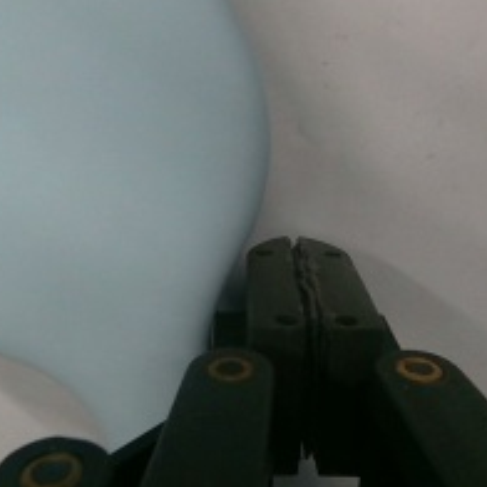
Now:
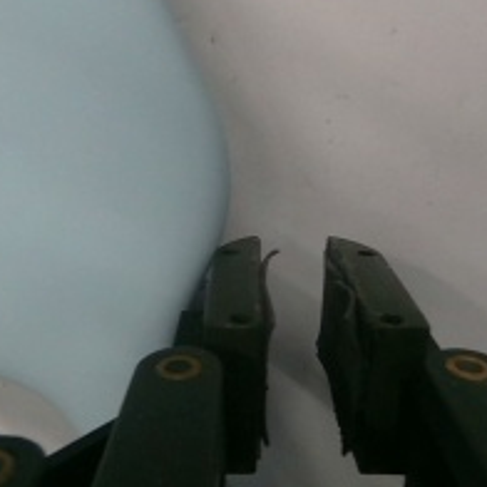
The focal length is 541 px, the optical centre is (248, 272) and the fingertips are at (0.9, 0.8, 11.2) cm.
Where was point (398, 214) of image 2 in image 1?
[398, 168]
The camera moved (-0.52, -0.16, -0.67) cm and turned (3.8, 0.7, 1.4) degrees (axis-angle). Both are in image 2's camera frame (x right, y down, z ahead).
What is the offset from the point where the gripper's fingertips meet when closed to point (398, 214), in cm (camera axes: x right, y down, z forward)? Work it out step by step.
Match in image 1: (398, 168)
Lens distortion: small
Without the rotation = (398, 168) rotated by (-3.8, -0.7, -1.4) degrees = (387, 202)
Parallax in y = 202 - 214 = -12 px
Pixels from centre = 202 - 272 = -70 px
Depth = (focal length * move down - pixels from centre * move ahead) / parallax = (541 * (-0.16) - (-70) * (-0.67)) / (-12) = (-86.56 - 46.9) / (-12) = -133.46 / (-12) = 11.1 cm
Right of the camera = (x - centre x) * depth / focal length = (398 - 248) * 11.1 / 541 = 3.1 cm
Down from the camera = (y - centre y) * depth / focal length = (214 - 272) * 11.1 / 541 = -1.2 cm
From the fingertips = (right, down, depth) - fingertips = (3.1, -1.2, 11.1) - (0.9, 0.8, 11.2) = (2.2, -2.0, -0.1) cm
Between the fingers? no
